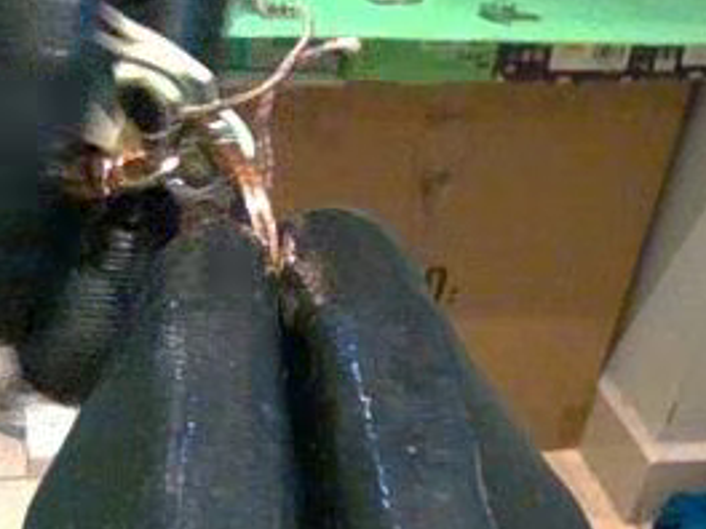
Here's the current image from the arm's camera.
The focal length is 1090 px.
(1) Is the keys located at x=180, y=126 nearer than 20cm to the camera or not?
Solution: Yes.
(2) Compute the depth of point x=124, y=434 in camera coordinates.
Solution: 6.5cm.
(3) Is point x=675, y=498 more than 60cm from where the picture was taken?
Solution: Yes.
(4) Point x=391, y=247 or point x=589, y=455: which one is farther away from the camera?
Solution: Point x=589, y=455.
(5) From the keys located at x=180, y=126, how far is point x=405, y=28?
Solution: 87.0cm.
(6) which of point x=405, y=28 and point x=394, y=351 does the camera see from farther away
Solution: Point x=405, y=28.
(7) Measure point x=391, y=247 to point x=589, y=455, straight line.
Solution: 125.7cm.
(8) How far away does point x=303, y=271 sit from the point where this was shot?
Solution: 8.3cm.
